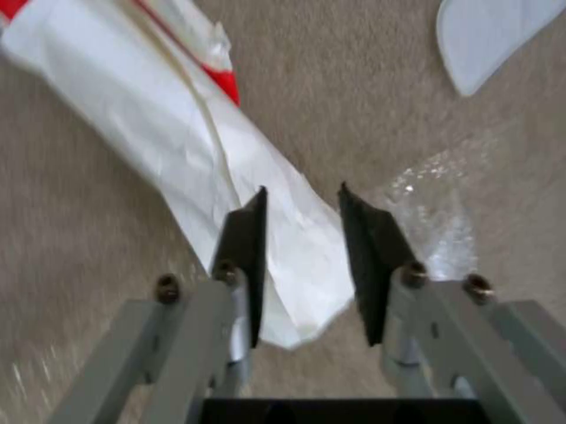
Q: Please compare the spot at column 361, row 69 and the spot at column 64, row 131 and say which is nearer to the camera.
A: The spot at column 64, row 131
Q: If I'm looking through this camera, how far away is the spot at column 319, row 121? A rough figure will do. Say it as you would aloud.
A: Two hundred fifty-nine millimetres
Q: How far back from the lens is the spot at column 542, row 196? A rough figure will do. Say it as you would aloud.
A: Three hundred sixty-five millimetres
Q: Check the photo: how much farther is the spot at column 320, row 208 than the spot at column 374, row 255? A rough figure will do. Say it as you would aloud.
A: One hundred thirteen millimetres
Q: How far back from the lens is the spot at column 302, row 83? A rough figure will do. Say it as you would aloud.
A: Two hundred fifty-two millimetres
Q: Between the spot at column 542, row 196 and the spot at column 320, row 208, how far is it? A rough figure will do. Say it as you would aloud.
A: Three hundred forty-two millimetres
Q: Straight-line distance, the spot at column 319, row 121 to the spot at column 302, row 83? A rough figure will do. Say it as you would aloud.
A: Twenty-nine millimetres
